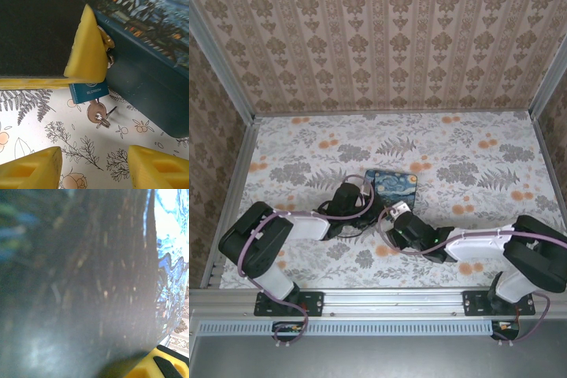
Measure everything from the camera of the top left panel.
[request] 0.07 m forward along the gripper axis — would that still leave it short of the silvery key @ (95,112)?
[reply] No.
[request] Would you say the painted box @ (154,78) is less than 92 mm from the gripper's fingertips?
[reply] Yes.
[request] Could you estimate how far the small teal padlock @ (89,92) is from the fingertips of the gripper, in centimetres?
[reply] That's about 3.7 cm.
